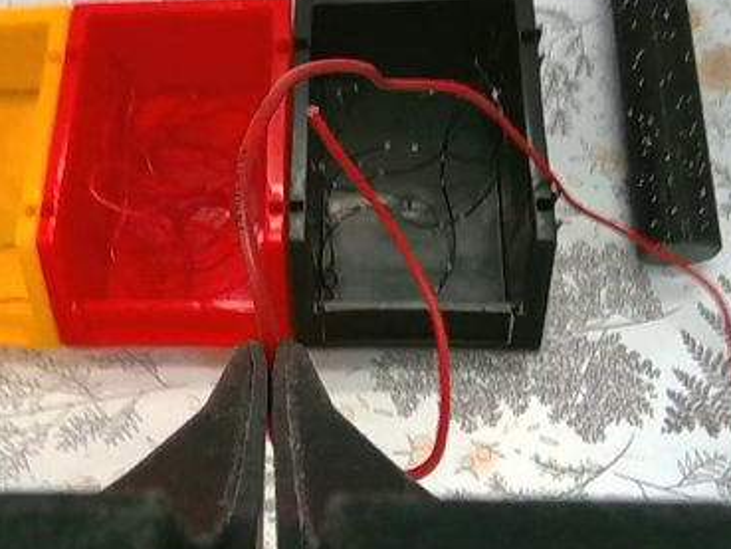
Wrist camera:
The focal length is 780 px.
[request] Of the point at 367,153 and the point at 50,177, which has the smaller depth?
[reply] point at 50,177
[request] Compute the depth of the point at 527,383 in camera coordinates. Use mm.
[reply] 412
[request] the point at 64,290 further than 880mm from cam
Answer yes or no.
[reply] No
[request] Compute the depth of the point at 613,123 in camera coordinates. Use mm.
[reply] 457
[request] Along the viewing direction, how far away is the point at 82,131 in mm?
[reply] 390
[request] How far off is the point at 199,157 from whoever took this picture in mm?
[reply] 454
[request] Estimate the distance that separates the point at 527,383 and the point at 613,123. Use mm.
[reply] 159
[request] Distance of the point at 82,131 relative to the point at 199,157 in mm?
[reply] 80
